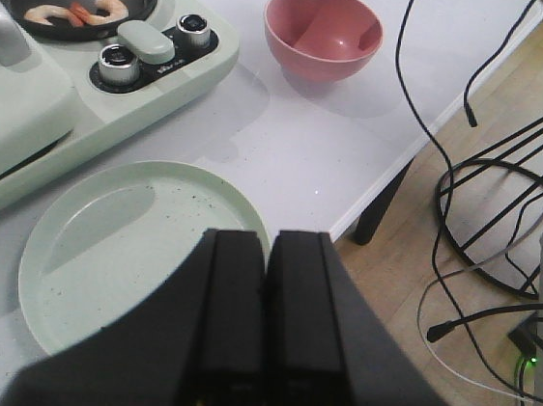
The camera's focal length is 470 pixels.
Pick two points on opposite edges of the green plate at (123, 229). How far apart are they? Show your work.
Real span ≈ 18.1 cm
Opposite edges: (18, 289), (236, 189)
Span in the image = sqrt((236 - 18)^2 + (289 - 189)^2) = 240 px
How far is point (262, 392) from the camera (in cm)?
6.9
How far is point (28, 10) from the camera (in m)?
0.465
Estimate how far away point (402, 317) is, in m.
1.378
